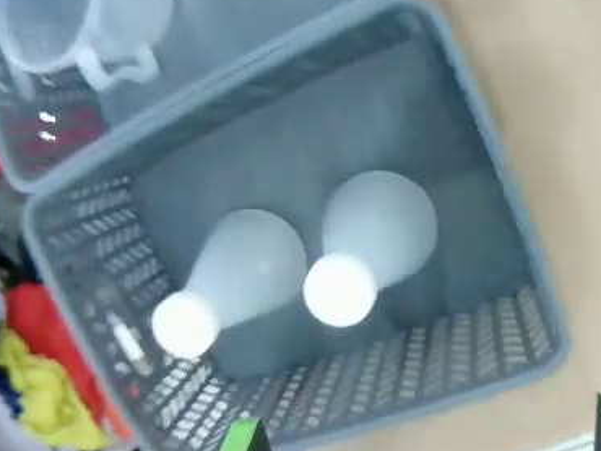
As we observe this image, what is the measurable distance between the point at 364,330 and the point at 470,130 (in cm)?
17.8

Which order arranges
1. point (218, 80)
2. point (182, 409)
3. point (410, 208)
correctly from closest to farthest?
point (218, 80) < point (410, 208) < point (182, 409)

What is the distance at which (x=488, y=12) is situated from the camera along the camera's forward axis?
385 millimetres

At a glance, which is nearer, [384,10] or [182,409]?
[384,10]

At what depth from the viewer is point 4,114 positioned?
382 mm

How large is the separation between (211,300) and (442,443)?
26.0cm

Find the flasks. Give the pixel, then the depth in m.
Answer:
(376, 236), 0.342 m

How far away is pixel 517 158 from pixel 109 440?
55.76 inches

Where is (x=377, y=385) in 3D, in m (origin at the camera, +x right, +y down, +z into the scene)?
(0.051, 0.109, 0.390)

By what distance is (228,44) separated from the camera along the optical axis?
43.8cm

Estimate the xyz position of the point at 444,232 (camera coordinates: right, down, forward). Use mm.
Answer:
(106, 5, 427)

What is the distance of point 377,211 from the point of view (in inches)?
14.38

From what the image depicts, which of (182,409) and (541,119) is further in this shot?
(182,409)

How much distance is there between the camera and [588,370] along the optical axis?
0.426 m

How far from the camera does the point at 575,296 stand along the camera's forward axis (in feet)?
1.362

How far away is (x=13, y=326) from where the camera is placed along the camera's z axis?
59.41 inches

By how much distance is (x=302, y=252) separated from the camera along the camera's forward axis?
0.457 metres

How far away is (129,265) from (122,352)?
7.5 centimetres
